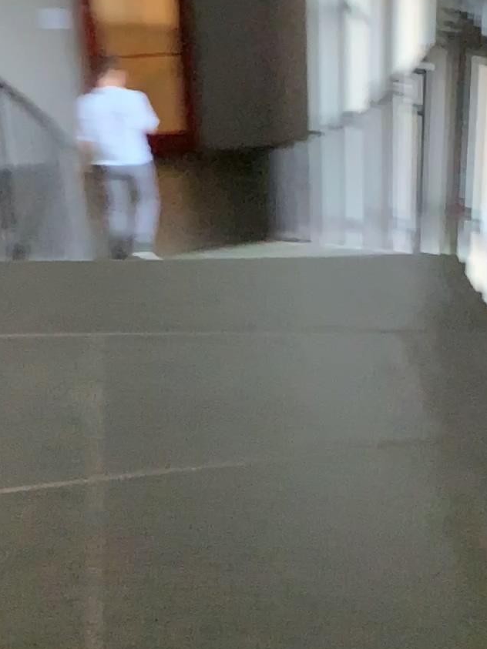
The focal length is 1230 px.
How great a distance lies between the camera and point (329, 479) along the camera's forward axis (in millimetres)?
2424

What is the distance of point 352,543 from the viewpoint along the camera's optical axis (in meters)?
2.27

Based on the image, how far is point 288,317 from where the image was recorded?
9.62 feet

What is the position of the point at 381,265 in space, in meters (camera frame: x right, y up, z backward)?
(0.35, 0.15, -3.10)

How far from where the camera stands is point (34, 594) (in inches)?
86.2

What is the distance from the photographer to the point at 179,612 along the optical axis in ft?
7.02

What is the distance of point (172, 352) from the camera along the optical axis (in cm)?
284

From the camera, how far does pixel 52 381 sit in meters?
2.76

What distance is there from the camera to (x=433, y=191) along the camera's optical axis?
468 cm

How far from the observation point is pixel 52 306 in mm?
3017

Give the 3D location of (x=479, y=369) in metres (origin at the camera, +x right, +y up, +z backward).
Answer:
(0.52, -0.10, -2.72)
